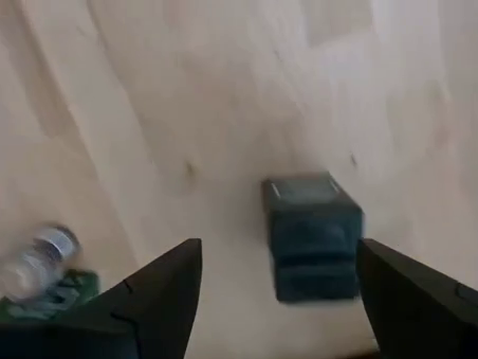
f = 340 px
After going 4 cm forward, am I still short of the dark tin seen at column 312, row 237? Yep.
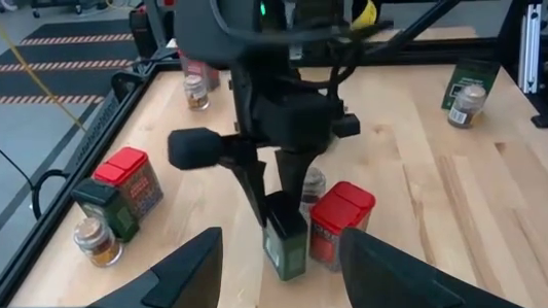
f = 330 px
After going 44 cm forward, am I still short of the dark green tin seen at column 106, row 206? Nope.
